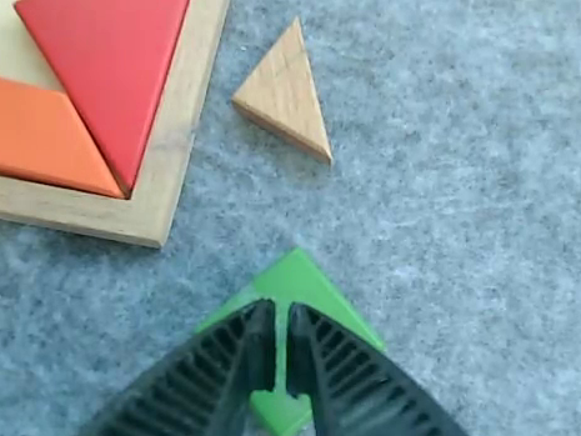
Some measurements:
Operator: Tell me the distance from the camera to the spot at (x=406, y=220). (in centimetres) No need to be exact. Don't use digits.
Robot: Sixteen centimetres
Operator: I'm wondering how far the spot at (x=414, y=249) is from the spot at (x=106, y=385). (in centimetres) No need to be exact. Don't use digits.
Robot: Nine centimetres
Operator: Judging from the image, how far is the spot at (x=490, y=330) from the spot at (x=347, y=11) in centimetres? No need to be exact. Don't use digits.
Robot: Eleven centimetres
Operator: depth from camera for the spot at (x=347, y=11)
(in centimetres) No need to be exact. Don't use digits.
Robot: Eighteen centimetres
